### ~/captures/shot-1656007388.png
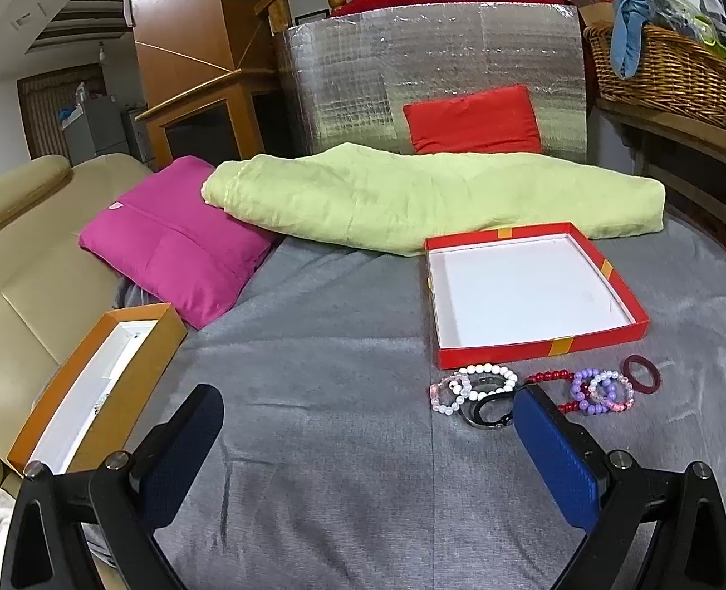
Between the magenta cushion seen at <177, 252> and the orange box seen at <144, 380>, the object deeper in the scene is the magenta cushion.
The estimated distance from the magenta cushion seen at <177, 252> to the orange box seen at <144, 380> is twenty-four centimetres.
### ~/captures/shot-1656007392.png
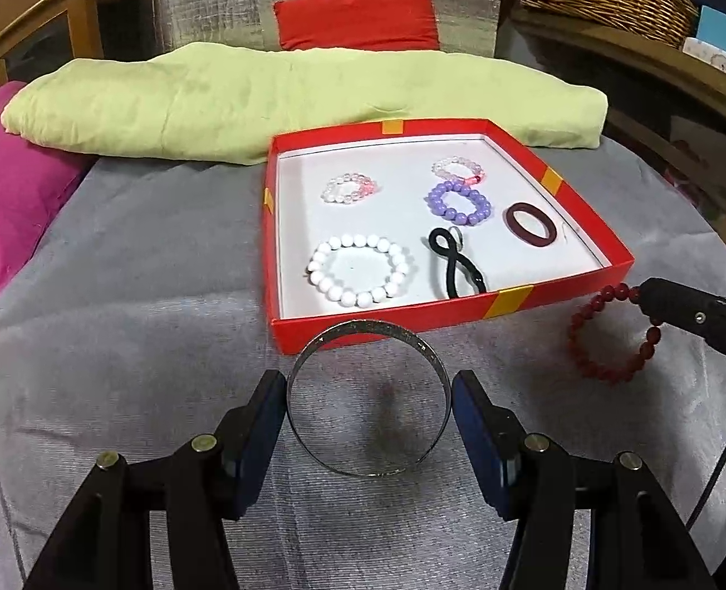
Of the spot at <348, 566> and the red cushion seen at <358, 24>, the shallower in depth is the spot at <348, 566>.
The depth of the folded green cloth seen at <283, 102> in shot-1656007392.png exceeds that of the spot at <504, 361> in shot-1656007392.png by sixteen centimetres.
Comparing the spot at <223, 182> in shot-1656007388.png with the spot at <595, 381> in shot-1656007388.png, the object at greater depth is the spot at <223, 182> in shot-1656007388.png.
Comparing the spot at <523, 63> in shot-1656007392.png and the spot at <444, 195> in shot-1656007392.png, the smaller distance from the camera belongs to the spot at <444, 195> in shot-1656007392.png.
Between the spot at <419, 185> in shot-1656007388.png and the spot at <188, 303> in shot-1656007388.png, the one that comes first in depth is the spot at <188, 303> in shot-1656007388.png.
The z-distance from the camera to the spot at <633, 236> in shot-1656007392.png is twenty-eight centimetres.
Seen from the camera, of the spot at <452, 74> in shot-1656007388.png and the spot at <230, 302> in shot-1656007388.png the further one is the spot at <452, 74> in shot-1656007388.png.
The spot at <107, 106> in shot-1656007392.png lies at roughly twenty-seven centimetres from the camera.
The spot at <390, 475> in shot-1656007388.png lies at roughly twenty-seven centimetres from the camera.
